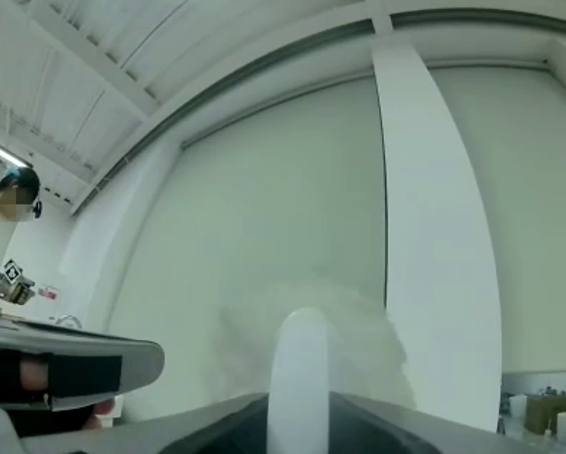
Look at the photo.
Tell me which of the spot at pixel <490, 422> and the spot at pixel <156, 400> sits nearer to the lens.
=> the spot at pixel <490, 422>
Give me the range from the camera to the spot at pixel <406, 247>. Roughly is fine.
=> roughly 41 centimetres
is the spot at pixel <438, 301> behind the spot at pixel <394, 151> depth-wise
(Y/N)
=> N
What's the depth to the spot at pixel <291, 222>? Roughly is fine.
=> roughly 81 centimetres
